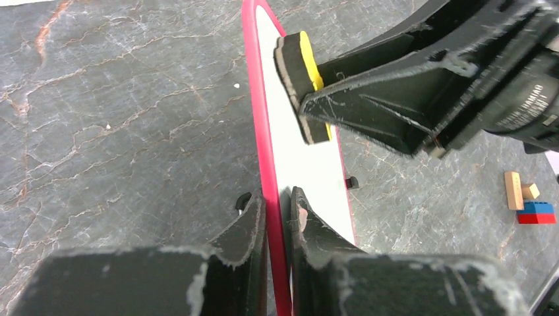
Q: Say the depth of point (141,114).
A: 12.5 in
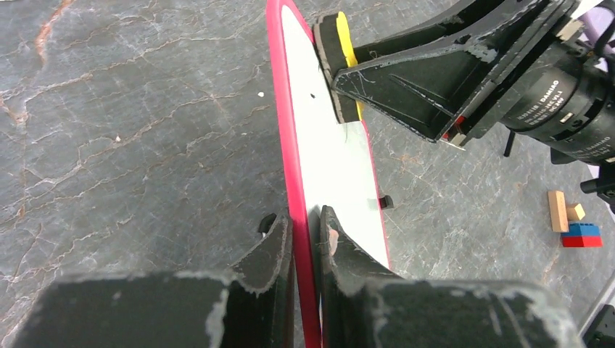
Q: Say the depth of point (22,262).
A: 9.9 in
